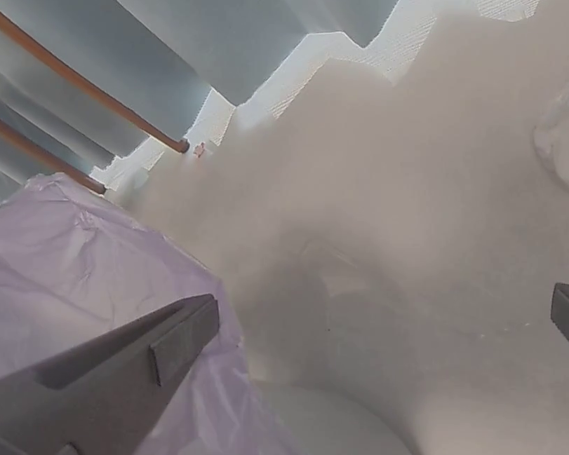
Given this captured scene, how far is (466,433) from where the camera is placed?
0.198m

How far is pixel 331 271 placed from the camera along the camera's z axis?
0.316 metres

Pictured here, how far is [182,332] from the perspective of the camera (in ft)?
0.309

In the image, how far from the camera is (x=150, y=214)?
0.621m

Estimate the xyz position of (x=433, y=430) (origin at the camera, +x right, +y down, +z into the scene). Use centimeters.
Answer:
(8.4, 13.4, 21.3)

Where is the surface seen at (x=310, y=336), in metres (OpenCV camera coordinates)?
(0.019, 0.090, 0.308)

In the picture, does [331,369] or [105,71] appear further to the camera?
[105,71]

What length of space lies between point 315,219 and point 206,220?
0.187 m

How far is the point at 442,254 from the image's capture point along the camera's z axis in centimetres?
24.9

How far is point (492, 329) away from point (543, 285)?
4.2 cm

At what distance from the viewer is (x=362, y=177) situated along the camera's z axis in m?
0.330

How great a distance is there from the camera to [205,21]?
0.414 metres

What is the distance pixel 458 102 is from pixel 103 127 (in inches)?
25.49

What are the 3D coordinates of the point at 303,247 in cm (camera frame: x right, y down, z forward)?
(1.7, 1.9, 35.0)

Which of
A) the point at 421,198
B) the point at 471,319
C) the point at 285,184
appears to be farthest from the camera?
the point at 285,184

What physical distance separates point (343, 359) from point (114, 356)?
22.9cm

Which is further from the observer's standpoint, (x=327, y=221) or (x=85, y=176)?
(x=85, y=176)

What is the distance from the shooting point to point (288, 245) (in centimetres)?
36.5

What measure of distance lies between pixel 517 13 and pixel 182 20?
15.27 inches

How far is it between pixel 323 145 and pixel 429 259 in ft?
0.605

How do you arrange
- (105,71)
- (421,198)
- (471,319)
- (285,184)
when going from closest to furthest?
1. (471,319)
2. (421,198)
3. (285,184)
4. (105,71)

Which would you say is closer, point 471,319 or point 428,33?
point 471,319

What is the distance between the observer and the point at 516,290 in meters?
0.203
